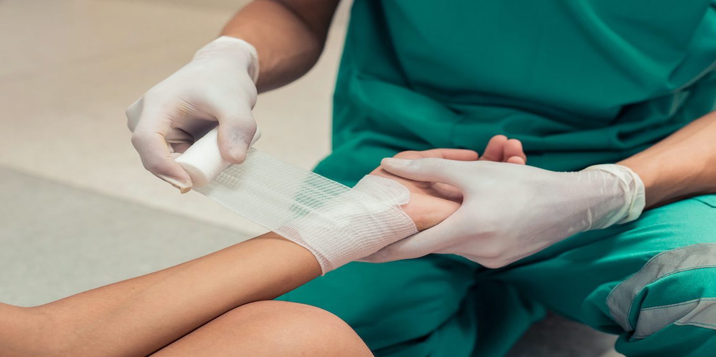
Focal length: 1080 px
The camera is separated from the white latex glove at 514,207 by 81.9 centimetres.
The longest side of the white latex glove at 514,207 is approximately 22.0 centimetres.
